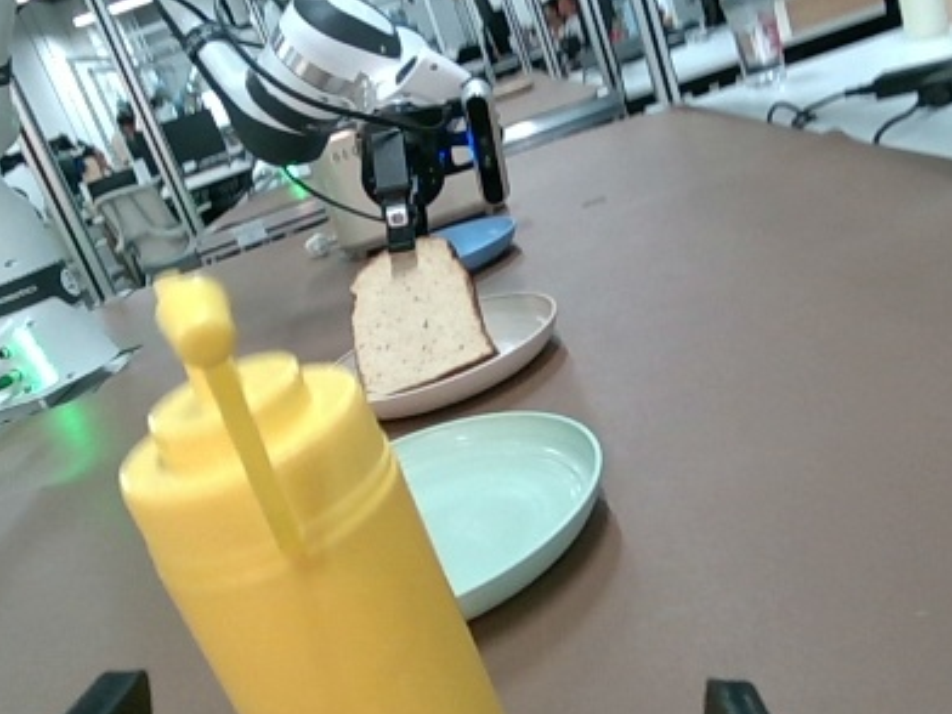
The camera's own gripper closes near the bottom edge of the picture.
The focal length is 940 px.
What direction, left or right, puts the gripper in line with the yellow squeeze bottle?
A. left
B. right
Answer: A.
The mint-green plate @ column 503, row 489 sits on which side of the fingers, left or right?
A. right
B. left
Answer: A.
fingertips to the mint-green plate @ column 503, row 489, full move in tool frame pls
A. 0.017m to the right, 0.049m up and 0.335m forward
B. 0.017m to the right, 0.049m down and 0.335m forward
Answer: B.
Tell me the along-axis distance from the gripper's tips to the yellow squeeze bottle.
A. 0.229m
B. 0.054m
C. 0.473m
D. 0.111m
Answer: B.
